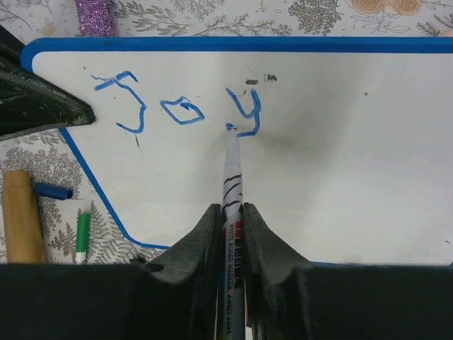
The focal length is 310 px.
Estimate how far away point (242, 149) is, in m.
0.191
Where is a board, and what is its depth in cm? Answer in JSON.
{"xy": [381, 122], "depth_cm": 16.9}
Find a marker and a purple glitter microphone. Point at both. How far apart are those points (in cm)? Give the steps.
Marker: at (83, 221), depth ≈ 33.5 cm
Purple glitter microphone: at (96, 23), depth ≈ 33.9 cm
Difference across the image ≈ 22.1 cm
Depth difference = 33.9 - 33.5 = 0.4 cm
Total distance = sqrt(difference across the image^2 + depth difference^2) = sqrt(22.1^2 + 0.4^2) = 22.1 cm
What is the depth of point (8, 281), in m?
0.033
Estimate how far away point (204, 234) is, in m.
0.103
